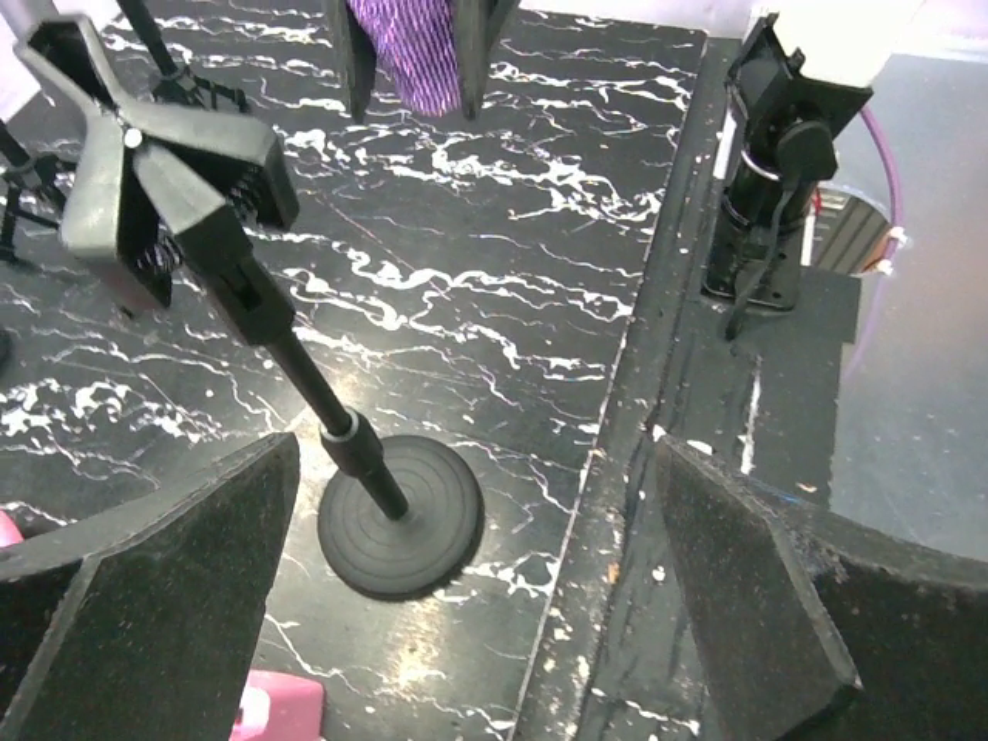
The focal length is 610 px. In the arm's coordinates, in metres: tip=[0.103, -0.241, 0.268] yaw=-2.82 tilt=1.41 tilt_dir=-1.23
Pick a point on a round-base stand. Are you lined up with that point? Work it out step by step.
Round-base stand: pixel (399, 559)
Going straight down, the gripper lands at: (507, 618)
Error right in the image ≈ -0.066 m
Error up in the image ≈ 0.033 m
Image right, in the arm's axes = (cos(yaw), sin(yaw)) = (cos(-2.82), sin(-2.82)) = (-0.949, -0.316)
Image up, in the arm's axes = (-sin(yaw), cos(yaw)) = (0.316, -0.949)
Move = error right × image right + error up × image up = -0.066 × (-0.949, -0.316) + 0.033 × (0.316, -0.949) = (0.073, -0.010) m
New position = tip + move = (0.103, -0.241) + (0.073, -0.010) = (0.176, -0.251) m
Distance to move = √(0.073² + (-0.010)²) = 0.074 m
Lined up (within 0.02 m)? 0.074 ≥ 0.02, so no
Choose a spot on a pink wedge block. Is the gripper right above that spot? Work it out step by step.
Pink wedge block: pixel (280, 703)
Going straight down, the gripper lands at: (507, 618)
Error right in the image ≈ -0.115 m
Error up in the image ≈ -0.049 m
Image right, in the arm's axes = (cos(yaw), sin(yaw)) = (cos(-2.82), sin(-2.82)) = (-0.949, -0.316)
Image up, in the arm's axes = (-sin(yaw), cos(yaw)) = (0.316, -0.949)
Move = error right × image right + error up × image up = -0.115 × (-0.949, -0.316) + (-0.049) × (0.316, -0.949) = (0.094, 0.083) m
New position = tip + move = (0.103, -0.241) + (0.094, 0.083) = (0.197, -0.158) m
Distance to move = √(0.094² + 0.083²) = 0.125 m
Lined up (within 0.02 m)? 0.125 ≥ 0.02, so no
